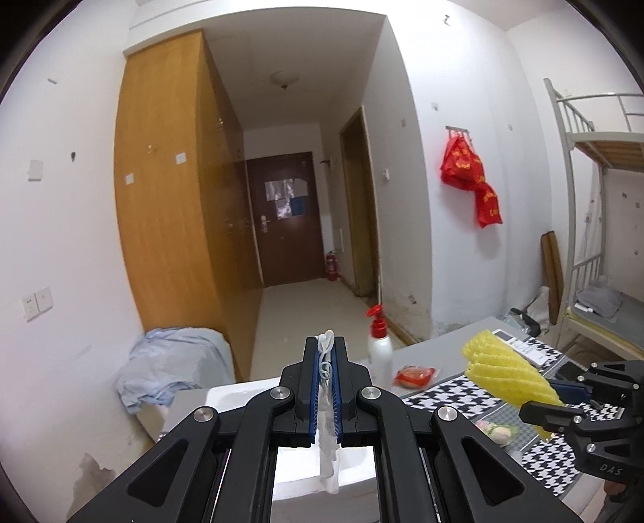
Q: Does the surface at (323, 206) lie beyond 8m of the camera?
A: no
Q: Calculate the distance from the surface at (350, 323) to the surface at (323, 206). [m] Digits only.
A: 2.09
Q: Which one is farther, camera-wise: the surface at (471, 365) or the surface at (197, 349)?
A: surface at (197, 349)
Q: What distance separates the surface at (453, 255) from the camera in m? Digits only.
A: 1.41
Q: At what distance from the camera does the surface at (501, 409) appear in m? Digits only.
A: 0.32
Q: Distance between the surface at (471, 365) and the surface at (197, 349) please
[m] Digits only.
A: 1.29
